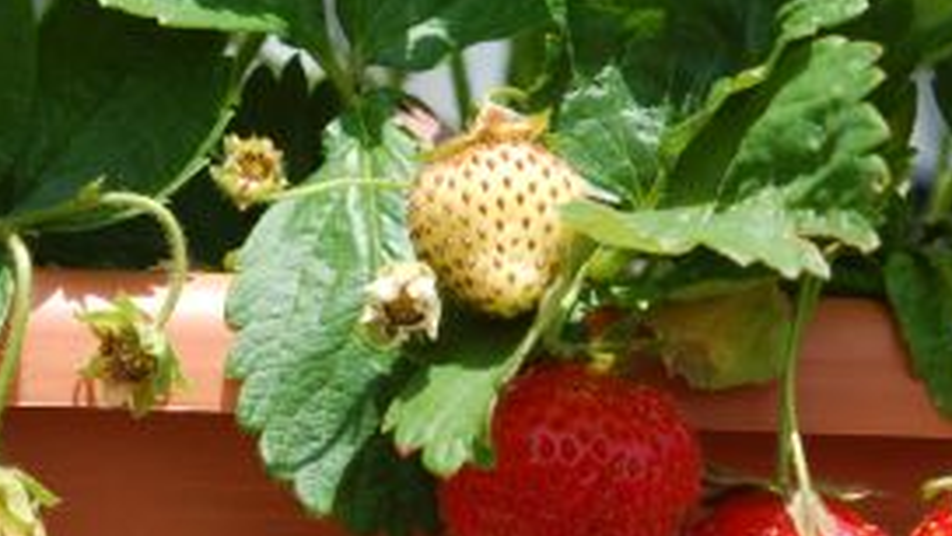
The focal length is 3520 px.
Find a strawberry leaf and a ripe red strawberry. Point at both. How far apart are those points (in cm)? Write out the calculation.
Strawberry leaf: pixel (320, 313), depth ≈ 48.5 cm
Ripe red strawberry: pixel (579, 495), depth ≈ 46.7 cm
Gap in the image plane ≈ 4.1 cm
Depth gap = 48.5 - 46.7 = 1.8 cm
Straight-line distance = sqrt(gap in the image plane^2 + depth gap^2) = sqrt(4.1^2 + 1.8^2) = 4.5 cm
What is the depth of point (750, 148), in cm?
45.8
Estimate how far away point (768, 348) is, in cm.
48.4
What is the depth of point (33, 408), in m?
0.490
